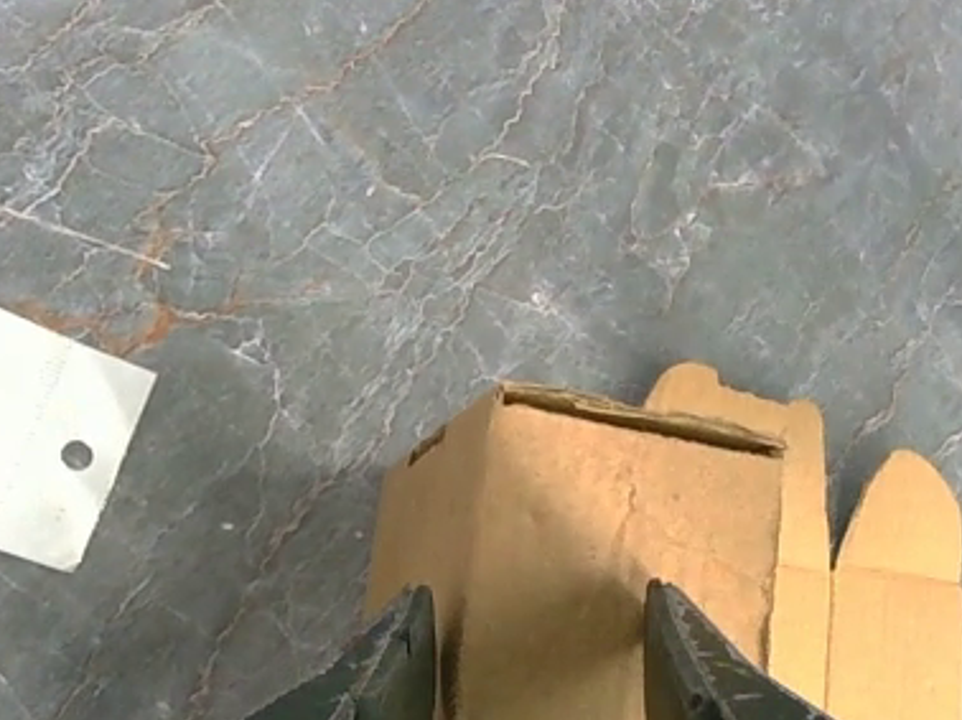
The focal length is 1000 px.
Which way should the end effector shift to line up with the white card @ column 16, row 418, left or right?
left

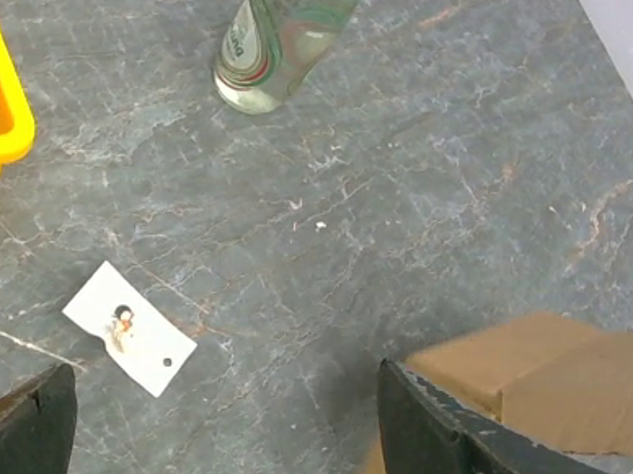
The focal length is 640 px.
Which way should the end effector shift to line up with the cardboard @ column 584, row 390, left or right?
right

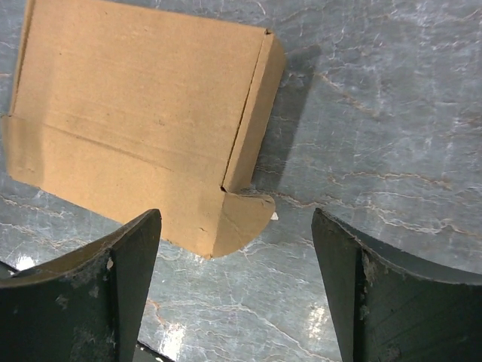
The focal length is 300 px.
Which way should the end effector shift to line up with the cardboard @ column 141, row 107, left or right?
left

